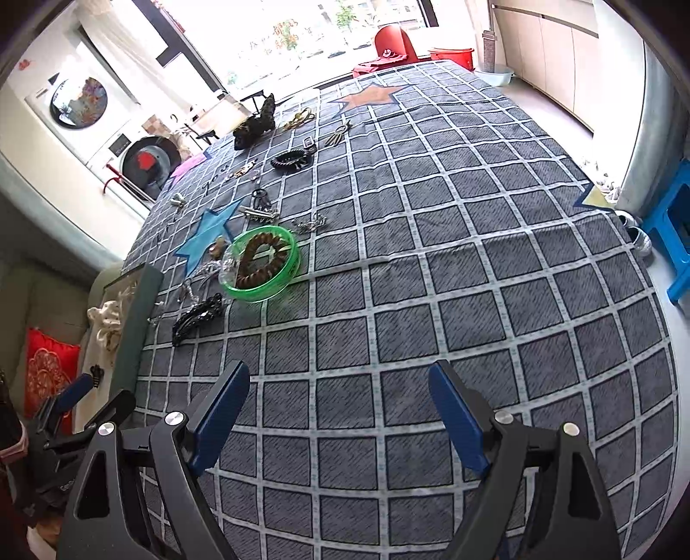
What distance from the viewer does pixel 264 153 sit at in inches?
14.69

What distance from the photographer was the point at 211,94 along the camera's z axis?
1.527 m

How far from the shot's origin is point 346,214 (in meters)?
0.231

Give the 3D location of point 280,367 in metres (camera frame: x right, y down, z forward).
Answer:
(-0.041, 0.053, 0.185)

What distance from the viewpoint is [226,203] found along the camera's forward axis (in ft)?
1.100

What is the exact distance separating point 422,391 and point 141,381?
311mm

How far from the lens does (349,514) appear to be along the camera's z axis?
119 mm

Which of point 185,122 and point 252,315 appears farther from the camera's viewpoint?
point 185,122

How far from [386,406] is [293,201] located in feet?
0.730

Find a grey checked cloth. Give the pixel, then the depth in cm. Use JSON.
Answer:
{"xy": [453, 259], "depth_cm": 17.2}

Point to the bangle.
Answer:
(263,265)

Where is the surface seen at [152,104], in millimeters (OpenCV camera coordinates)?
(-1484, -1530, 1315)

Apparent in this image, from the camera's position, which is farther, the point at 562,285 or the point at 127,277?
the point at 127,277

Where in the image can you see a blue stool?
[679, 233]

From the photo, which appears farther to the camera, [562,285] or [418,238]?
[418,238]

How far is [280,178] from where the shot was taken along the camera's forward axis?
1.008ft

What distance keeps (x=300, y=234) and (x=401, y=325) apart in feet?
0.429

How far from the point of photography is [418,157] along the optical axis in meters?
0.232

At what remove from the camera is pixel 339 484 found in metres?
0.131

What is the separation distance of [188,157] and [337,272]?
221.9 centimetres
